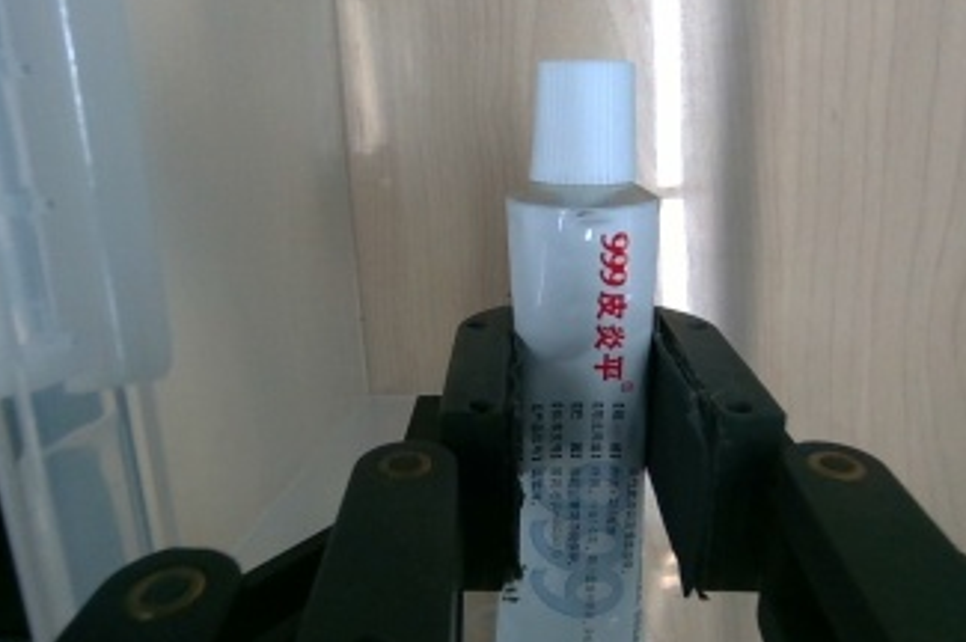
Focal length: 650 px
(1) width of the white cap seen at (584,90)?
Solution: 1.4 cm
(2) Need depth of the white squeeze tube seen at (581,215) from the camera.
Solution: 8.8 cm
